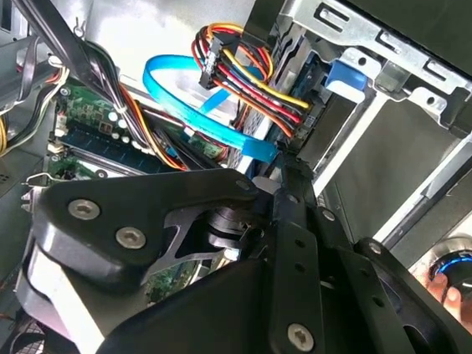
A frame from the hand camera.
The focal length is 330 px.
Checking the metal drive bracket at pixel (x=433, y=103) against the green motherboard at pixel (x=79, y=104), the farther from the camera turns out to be the green motherboard.
